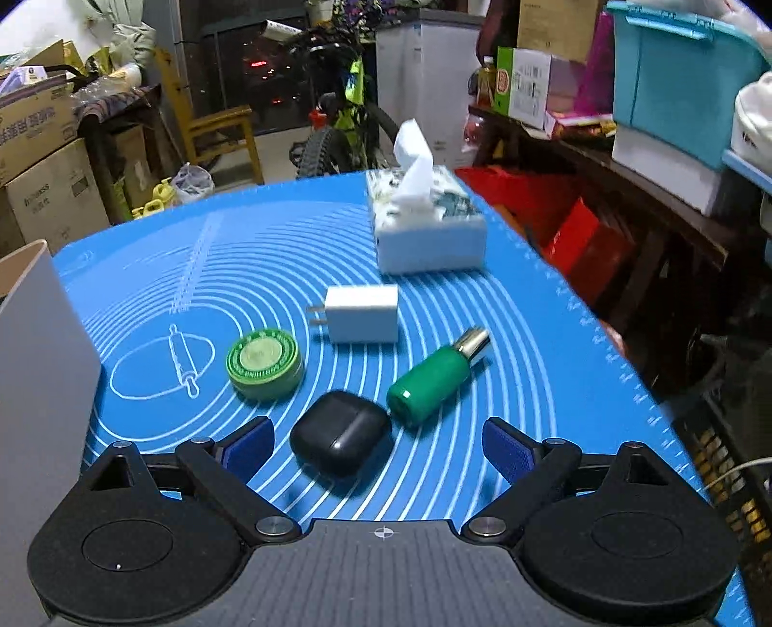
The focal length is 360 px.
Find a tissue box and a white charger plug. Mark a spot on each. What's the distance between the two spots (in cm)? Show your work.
Tissue box: at (448, 238), depth ≈ 28.2 cm
White charger plug: at (360, 314), depth ≈ 22.8 cm
Offset in the image plane ≈ 9.4 cm
Depth offset = 28.2 - 22.8 = 5.4 cm
Straight-line distance = √(offset in the image plane² + depth offset²) = √(9.4² + 5.4²) = 10.8 cm
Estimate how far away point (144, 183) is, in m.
1.239
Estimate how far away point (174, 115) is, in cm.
141.4
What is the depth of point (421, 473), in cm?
18.0
